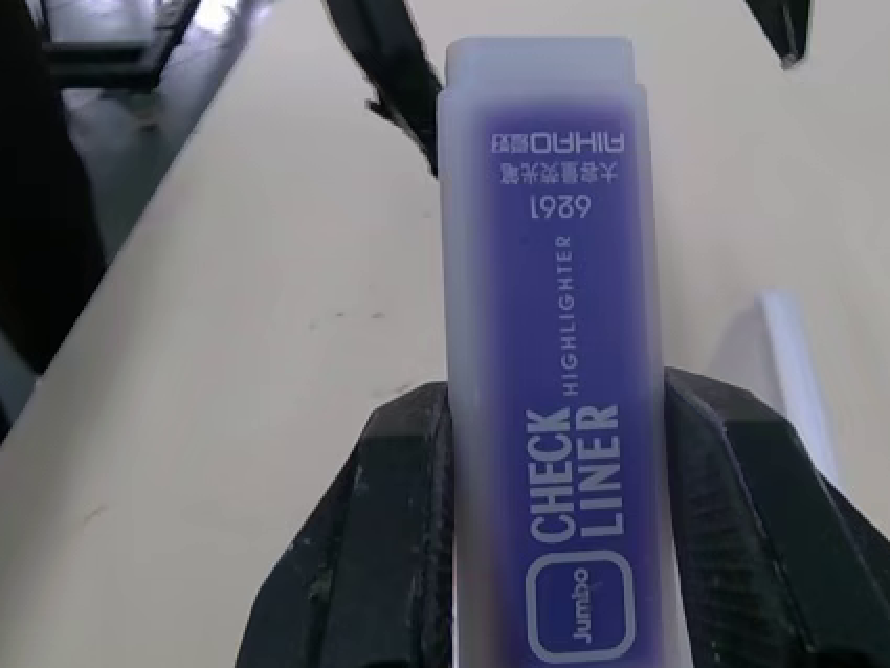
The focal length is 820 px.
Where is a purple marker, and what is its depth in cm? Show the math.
Position in the image: (566, 589)
Endpoints: (455, 435), (660, 425)
Size in the image = √((660 − 455)² + (435 − 425)²) = 205 px
Actual size ≈ 2.2 cm
Depth = focal length × actual size / size in the image = 820 × 2.2 / 205 = 8.8 cm
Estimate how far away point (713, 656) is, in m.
0.08
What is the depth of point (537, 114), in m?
0.09
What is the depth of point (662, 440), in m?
0.09
